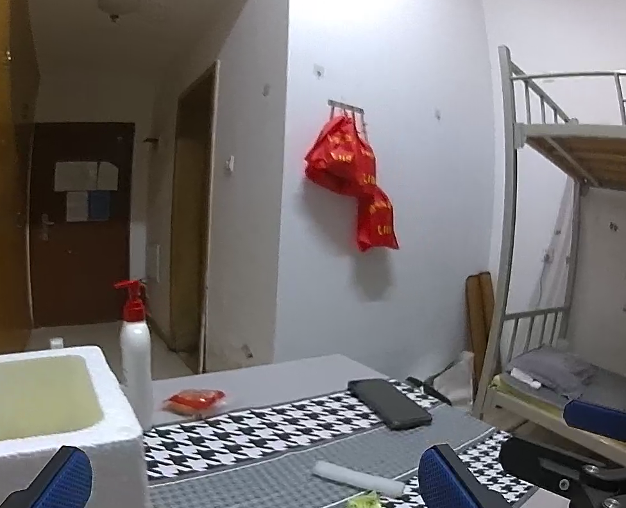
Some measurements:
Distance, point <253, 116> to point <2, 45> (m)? 1.40 metres.
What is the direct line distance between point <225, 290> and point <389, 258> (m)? 0.87 metres.
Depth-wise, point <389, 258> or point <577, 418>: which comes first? Point <577, 418>.
